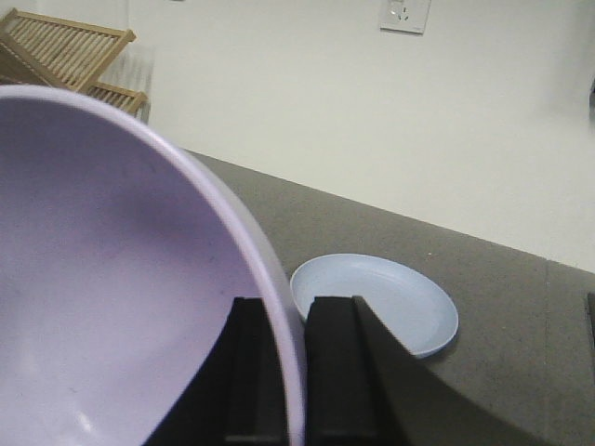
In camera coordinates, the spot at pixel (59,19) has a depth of 1176 mm.
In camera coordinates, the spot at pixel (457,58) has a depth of 848 mm.
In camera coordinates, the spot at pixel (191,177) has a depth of 93 mm.
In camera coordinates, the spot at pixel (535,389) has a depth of 533 mm.
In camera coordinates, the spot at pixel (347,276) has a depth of 672 mm.
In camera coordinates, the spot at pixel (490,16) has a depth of 808 mm.
